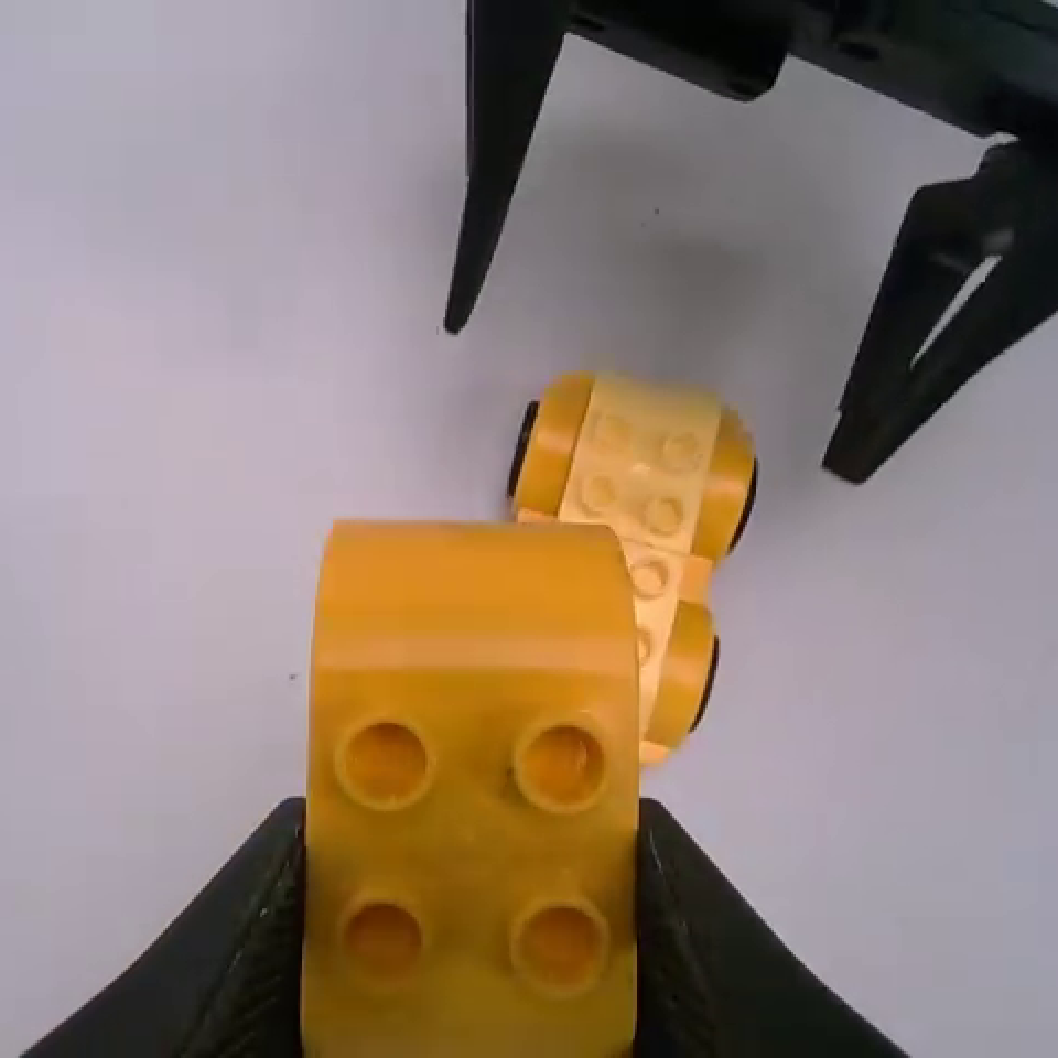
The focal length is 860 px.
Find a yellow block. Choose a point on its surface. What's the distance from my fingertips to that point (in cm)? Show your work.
Where the fingertips would meet: at (462, 849), depth ~ 9.5 cm
Yellow block: at (474, 682), depth ~ 8.5 cm
Ahead = object depth - fingertip depth = 8.5 - 9.5 = -1.0 cm
Right of the fingertips ~ 0.1 cm
Down from the fingertips ~ -2.0 cm
Straight-line distance = sqrt(ahead**2 + right**2 + down**2) = sqrt((-1.0)**2 + 0.1**2 + (-2.0)**2) = 2.2 cm
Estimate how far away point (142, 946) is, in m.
0.214
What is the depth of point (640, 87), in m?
0.275
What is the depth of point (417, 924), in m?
0.082
